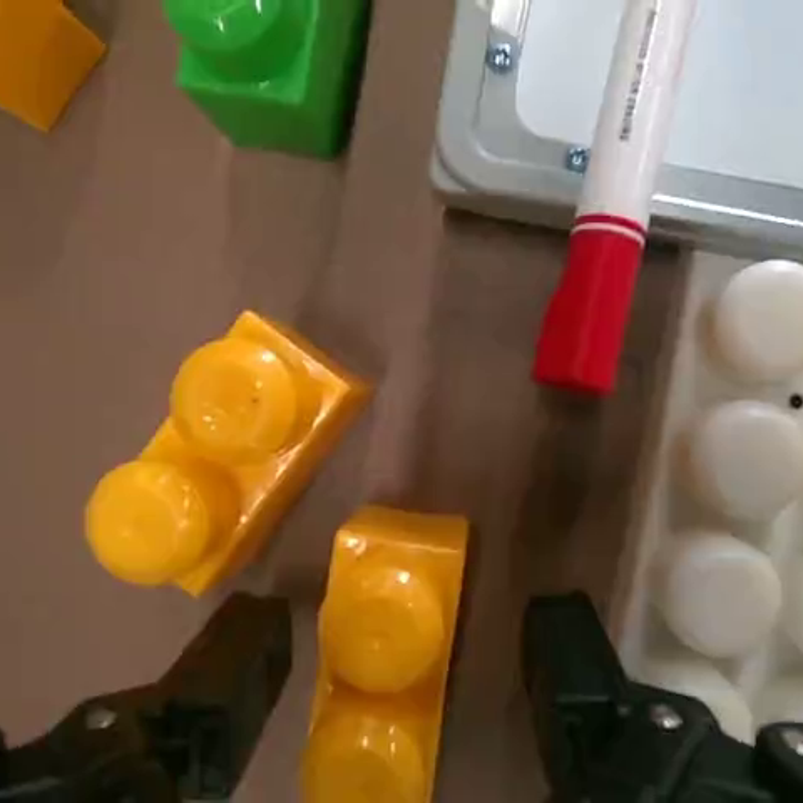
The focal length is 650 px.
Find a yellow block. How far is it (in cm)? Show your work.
Pixel: (387, 644)
Edge pixels: (317, 651), (449, 667)
Apparent size = √((449 − 317)² + (667 − 651)²) = 133 px
Actual size ≈ 2.9 cm
Depth = focal length × actual size / apparent size = 650 × 2.9 / 133 = 14.2 cm
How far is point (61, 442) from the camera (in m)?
0.190
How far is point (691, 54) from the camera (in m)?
0.153
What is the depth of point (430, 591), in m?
0.135
